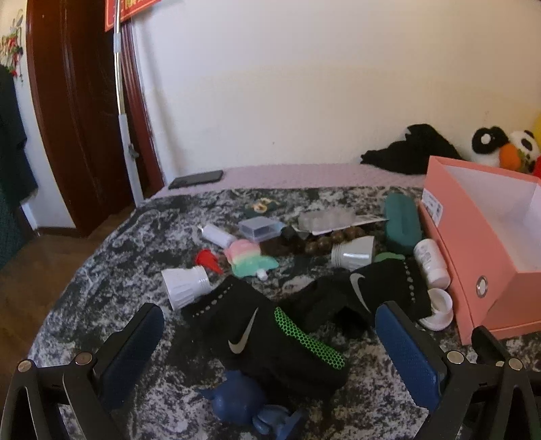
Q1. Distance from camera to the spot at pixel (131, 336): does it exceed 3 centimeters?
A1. yes

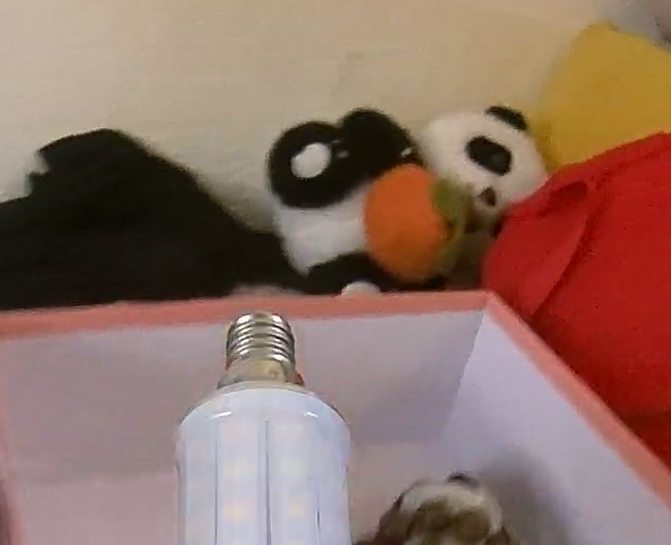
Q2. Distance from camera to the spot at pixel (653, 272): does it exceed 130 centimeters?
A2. no

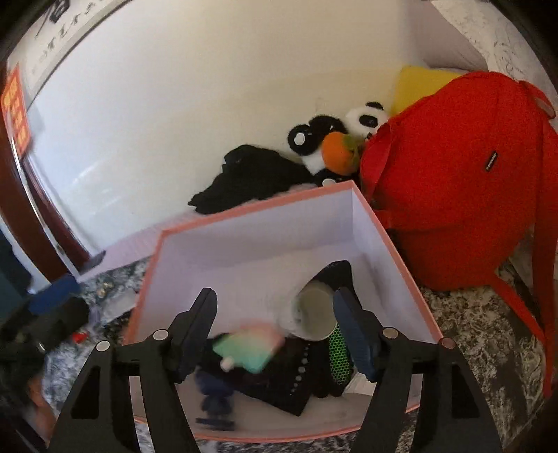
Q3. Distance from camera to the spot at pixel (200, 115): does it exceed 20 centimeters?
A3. yes

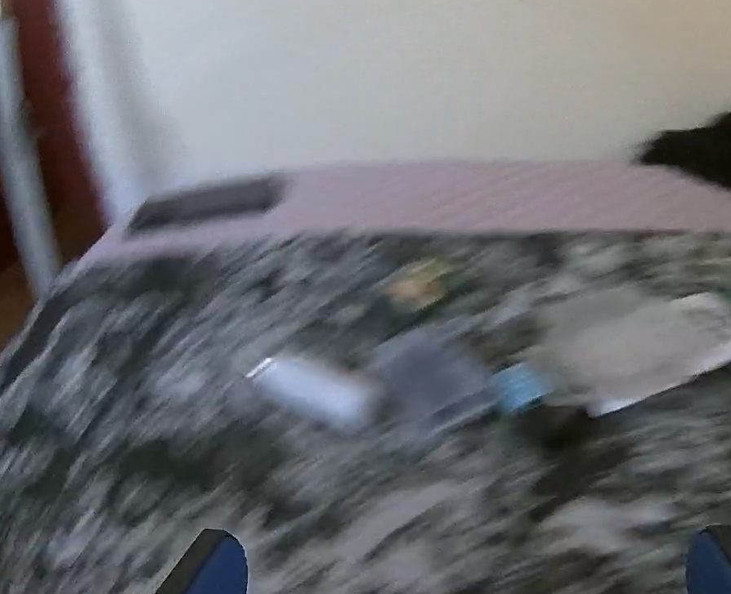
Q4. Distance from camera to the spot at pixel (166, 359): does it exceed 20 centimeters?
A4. yes

